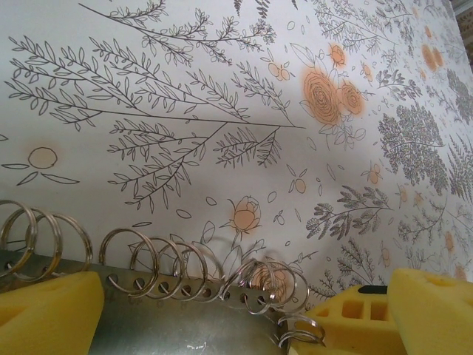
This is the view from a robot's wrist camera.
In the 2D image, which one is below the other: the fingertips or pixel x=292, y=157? the fingertips
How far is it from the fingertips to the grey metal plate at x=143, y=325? 46 mm
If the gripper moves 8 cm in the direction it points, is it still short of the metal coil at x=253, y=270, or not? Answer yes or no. no
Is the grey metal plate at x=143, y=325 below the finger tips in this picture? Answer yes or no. yes
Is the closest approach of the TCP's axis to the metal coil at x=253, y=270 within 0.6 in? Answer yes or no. no
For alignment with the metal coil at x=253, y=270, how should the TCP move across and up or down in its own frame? right: 5 mm, then down: 33 mm
